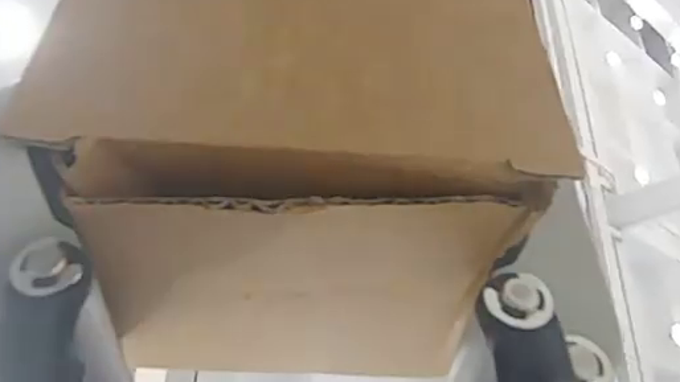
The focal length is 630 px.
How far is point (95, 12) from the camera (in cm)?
10.5
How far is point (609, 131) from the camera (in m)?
7.641
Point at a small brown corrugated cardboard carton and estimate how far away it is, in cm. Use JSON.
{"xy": [297, 103], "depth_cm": 9.2}
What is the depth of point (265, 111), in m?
0.091
